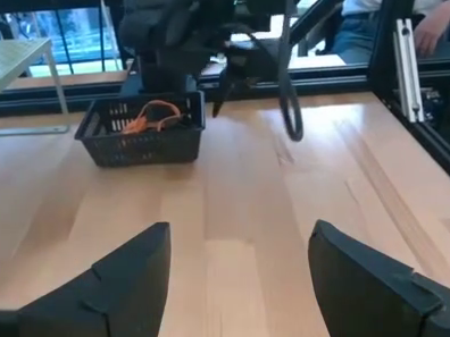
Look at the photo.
With respect to the fingers, the black basket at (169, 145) is located on the left.
Ignoring sideways offset, the black basket is ahead of the fingertips along the approach axis by 14 inches.
